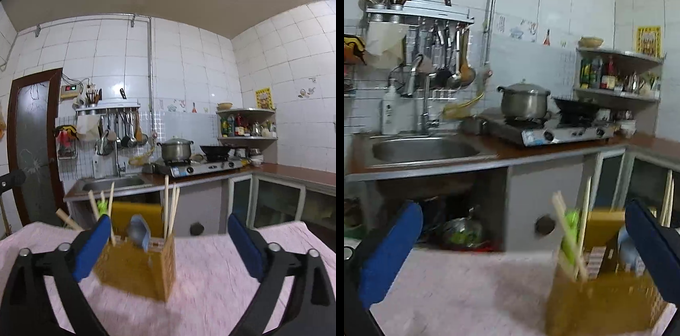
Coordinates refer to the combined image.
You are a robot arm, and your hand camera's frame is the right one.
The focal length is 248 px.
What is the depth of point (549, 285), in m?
0.344
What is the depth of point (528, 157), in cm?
102.4
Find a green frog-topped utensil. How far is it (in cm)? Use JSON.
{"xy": [571, 231], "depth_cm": 26.4}
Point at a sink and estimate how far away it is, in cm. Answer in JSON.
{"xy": [424, 151], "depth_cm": 99.4}
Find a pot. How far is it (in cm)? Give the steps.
Pixel: (525, 102)
Opposite edges: (501, 101), (547, 104)
Span in pixels = sqrt((547 - 501)^2 + (104 - 101)^2) = 46 px
Actual span ≈ 23.9 cm
Depth = focal length * actual span / span in pixels = 248 * 23.9 / 46 = 128.9 cm
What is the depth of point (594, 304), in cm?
21.9
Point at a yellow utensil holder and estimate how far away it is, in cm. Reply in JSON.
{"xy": [603, 299], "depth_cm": 21.7}
